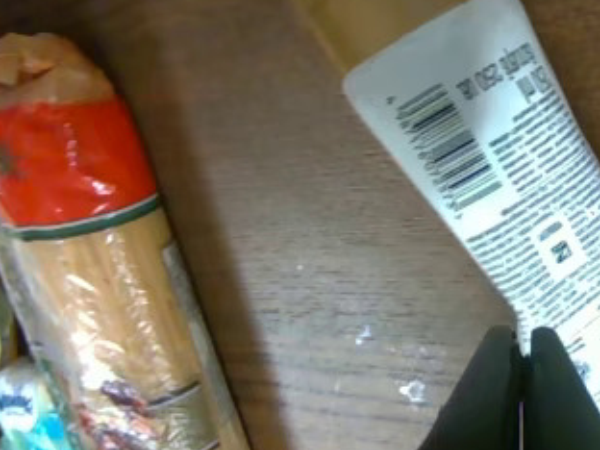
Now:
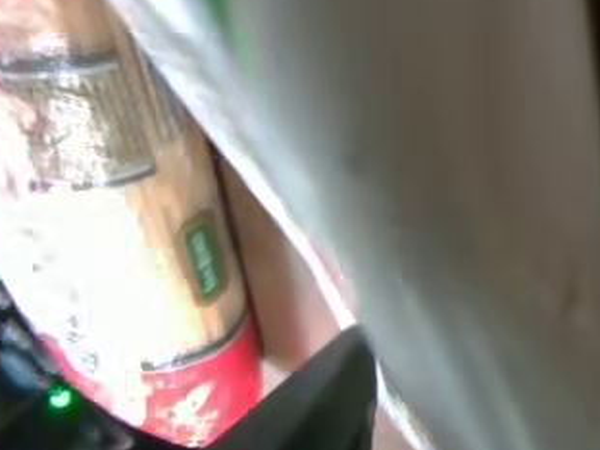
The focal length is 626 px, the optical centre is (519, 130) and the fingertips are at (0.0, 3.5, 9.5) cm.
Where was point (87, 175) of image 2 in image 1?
out of view
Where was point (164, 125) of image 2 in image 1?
[221, 416]
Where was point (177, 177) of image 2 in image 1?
[229, 445]
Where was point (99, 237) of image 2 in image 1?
out of view
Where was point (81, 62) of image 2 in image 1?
[186, 389]
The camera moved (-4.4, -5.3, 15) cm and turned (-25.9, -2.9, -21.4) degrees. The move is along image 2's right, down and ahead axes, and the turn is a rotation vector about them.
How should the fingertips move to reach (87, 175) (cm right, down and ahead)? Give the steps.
In image 1: out of view, so can't triangulate
Depth by eye ≈ 12.9 cm
Right of the camera = (x − centre x) × depth ÷ focal length = (87 − 519) × 12.9 ÷ 626 = -8.9 cm
Down from the camera = (y − centre y) × depth ÷ focal length = (175 − 130) × 12.9 ÷ 626 = 0.9 cm
From the fingertips = (right, down, depth) − fingertips = (-8.9, 0.9, 12.9) − (0.0, 3.5, 9.5) = (-8.9, -2.6, 3.4) cm
Between the fingers? no
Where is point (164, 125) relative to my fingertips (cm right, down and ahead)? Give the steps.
In image 1: (221, 416)
Lens distortion: small
With the camera's turn undone = (221, 416) rotated by (25.9, 2.9, 21.4) degrees = (248, 9)
Disparity in y = 9 − 125 = -116 px
Pixels from centre = 9 − 130 = -121 px
Depth = (focal length × move down − pixels from centre × move ahead) ÷ disparity = (626 × (-5.3) − (-121) × 15) ÷ (-116) = (-3317.8 − (-1815)) ÷ (-116) = -1502.8 ÷ (-116) = 13.0 cm
Right of the camera = (x − centre x) × depth ÷ focal length = (164 − 519) × 13.0 ÷ 626 = -7.4 cm
Down from the camera = (y − centre y) × depth ÷ focal length = (125 − 130) × 13.0 ÷ 626 = -0.1 cm
From the fingertips = (right, down, depth) − fingertips = (-7.4, -0.1, 13.0) − (0.0, 3.5, 9.5) = (-7.4, -3.6, 3.5) cm
Between the fingers? no
